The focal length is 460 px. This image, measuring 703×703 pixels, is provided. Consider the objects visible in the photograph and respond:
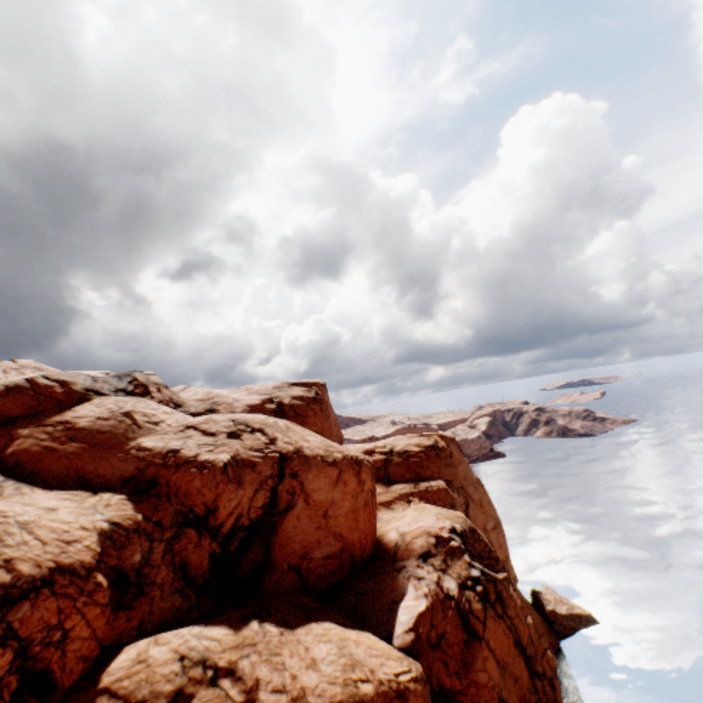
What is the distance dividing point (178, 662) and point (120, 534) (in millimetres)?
7056

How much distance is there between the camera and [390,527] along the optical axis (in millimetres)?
36139

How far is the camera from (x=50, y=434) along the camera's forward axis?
27.0 meters

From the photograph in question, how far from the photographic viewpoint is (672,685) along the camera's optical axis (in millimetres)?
33427

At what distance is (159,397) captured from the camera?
111 feet

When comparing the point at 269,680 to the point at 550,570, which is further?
the point at 550,570

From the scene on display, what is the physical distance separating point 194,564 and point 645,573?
51714mm

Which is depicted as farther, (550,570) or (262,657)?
(550,570)

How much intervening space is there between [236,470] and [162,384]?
36.9 ft

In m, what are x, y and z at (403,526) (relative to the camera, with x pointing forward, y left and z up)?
(34.78, -4.02, -13.84)

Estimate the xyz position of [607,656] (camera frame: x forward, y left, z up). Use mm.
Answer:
(37907, -22388, -26871)

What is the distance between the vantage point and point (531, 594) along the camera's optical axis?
150ft

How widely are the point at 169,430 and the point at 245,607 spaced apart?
1272 centimetres

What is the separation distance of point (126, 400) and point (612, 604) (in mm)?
50315

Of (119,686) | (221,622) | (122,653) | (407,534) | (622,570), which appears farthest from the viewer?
(622,570)

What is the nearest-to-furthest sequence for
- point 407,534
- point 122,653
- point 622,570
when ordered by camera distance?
point 122,653 < point 407,534 < point 622,570

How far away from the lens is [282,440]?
105ft

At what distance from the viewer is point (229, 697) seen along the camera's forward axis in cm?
1707

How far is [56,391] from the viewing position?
29.9 metres

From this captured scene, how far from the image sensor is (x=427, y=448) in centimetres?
5268

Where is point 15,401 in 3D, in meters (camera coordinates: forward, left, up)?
(28.58, 20.77, -3.31)

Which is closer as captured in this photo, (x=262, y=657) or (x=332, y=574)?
(x=262, y=657)

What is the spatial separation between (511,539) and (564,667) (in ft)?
99.8
